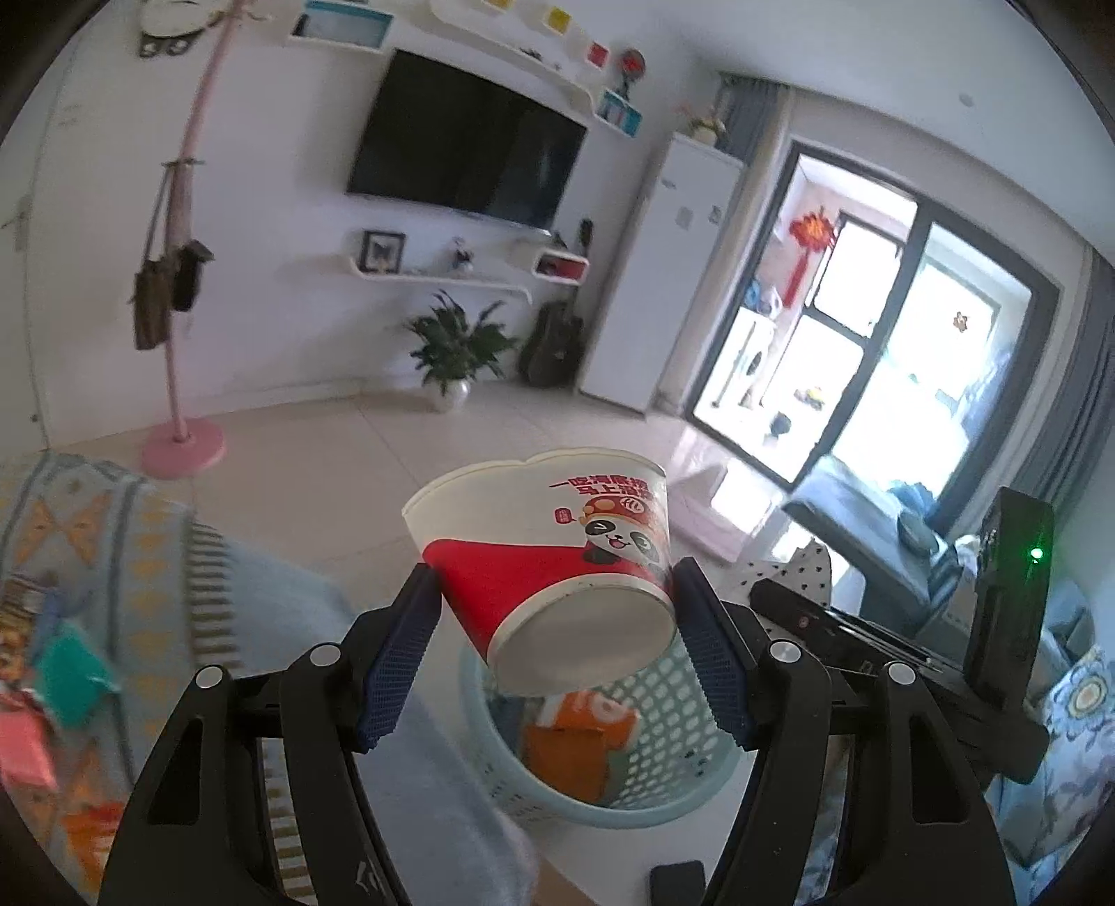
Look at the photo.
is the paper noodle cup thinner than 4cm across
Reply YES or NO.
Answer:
NO
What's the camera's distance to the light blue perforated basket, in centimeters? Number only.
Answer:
33.4
